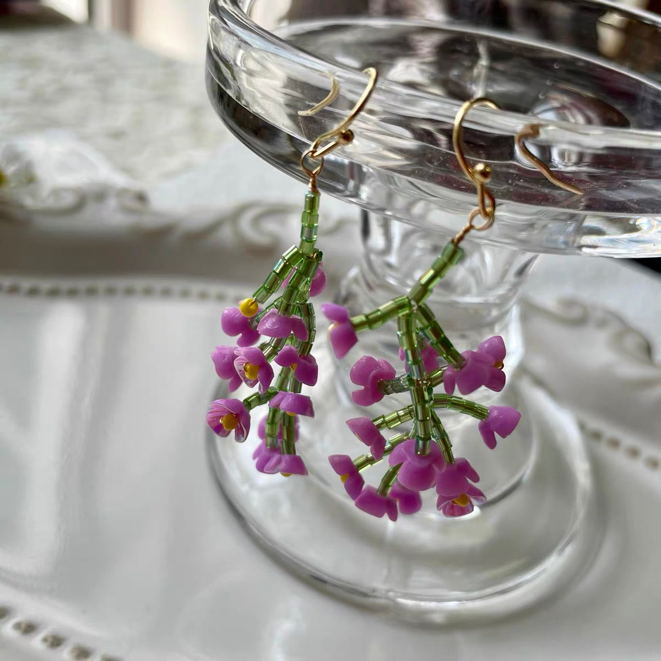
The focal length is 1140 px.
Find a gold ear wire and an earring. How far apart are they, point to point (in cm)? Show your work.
Gold ear wire: pixel (485, 171), depth: about 14.5 cm
Earring: pixel (423, 375), depth: about 15.4 cm
Gap across the image: about 2.7 cm
Depth gap = 15.4 - 14.5 = 0.9 cm
Straight-line distance = sqrt(gap across the image^2 + depth gap^2) = sqrt(2.7^2 + 0.9^2) = 2.8 cm
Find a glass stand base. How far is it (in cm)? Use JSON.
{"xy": [427, 542], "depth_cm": 18.8}
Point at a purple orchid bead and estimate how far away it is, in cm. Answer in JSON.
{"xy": [478, 369], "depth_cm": 15.0}
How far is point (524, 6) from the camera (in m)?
0.248
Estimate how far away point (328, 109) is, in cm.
15.2
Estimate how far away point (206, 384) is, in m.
0.216
